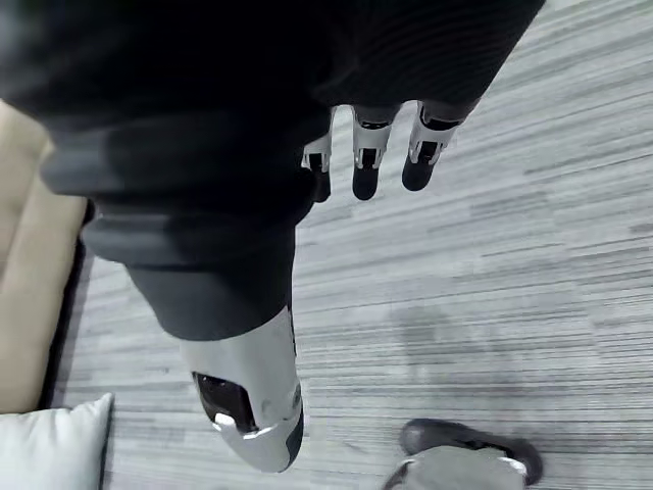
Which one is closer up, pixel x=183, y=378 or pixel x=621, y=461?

Pixel x=621, y=461

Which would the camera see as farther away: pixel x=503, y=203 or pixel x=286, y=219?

Pixel x=503, y=203

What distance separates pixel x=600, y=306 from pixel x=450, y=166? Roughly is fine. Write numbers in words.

Three hundred thirty-five millimetres

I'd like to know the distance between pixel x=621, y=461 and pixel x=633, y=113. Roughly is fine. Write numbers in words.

Five hundred twenty-seven millimetres

